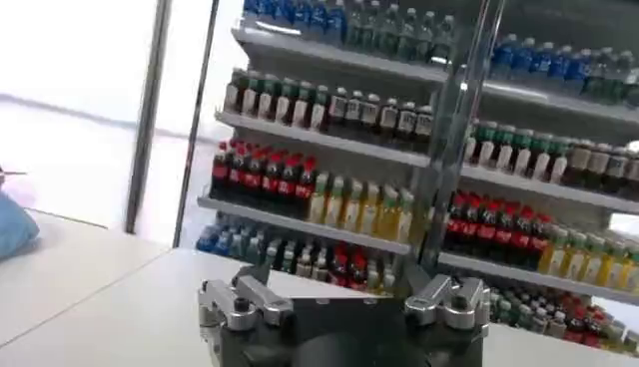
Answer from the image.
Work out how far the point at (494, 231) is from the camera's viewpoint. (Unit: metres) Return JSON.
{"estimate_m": 1.32}
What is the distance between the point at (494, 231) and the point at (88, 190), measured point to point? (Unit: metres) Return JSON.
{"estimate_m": 2.25}
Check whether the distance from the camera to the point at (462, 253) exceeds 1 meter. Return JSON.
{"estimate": true}
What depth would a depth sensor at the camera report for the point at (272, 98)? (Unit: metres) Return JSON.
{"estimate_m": 1.35}
